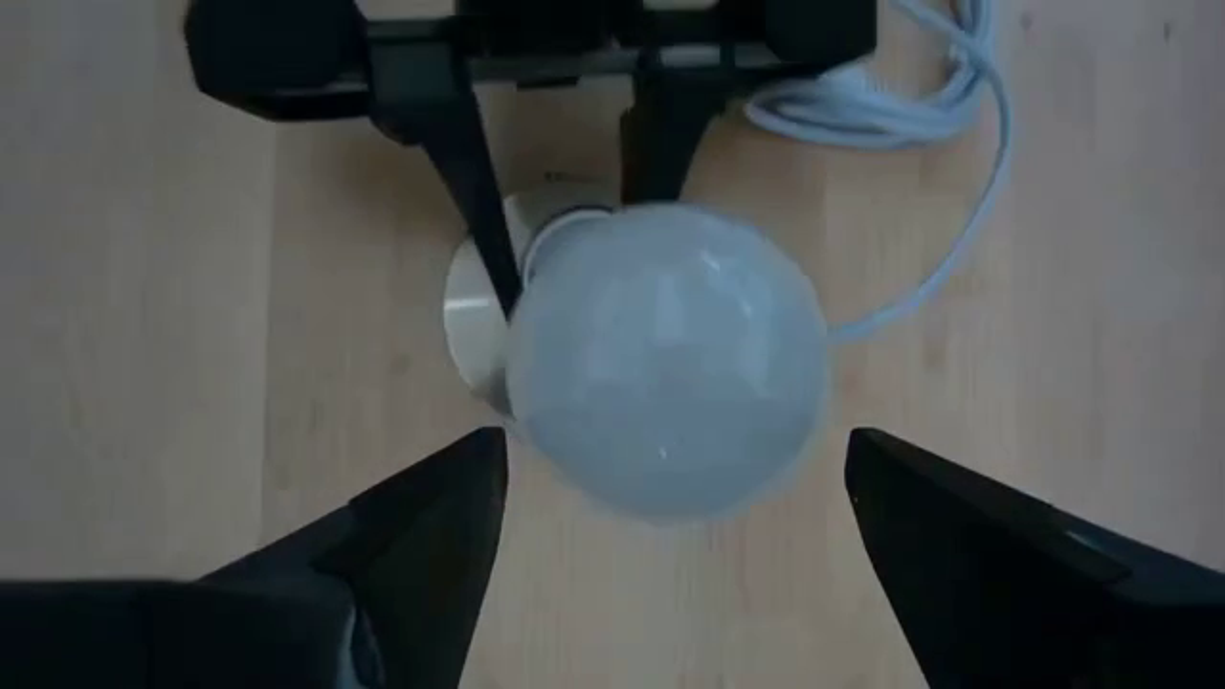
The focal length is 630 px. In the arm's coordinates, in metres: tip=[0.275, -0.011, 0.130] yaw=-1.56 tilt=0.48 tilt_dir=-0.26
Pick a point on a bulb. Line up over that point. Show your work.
Bulb: at (668, 364)
Where the gripper would land: (677, 453)
Offset right in the picture ≈ -0.003 m
Offset up in the picture ≈ 0.015 m
Picture right, in the arm's axes = (cos(yaw), sin(yaw)) = (cos(-1.56), sin(-1.56)) = (0.011, -1.000)
Picture up, in the arm's axes = (-sin(yaw), cos(yaw)) = (1.000, 0.011)
Move = offset right × picture right + offset up × picture up = -0.003 × (0.011, -1.000) + 0.015 × (1.000, 0.011) = (0.015, 0.003) m
New position = tip + move = (0.275, -0.011) + (0.015, 0.003) = (0.290, -0.008) m
Distance to move = √(0.015² + 0.003²) = 0.015 m
Lined up already (within 0.02 m)? 0.015 < 0.02, so yes
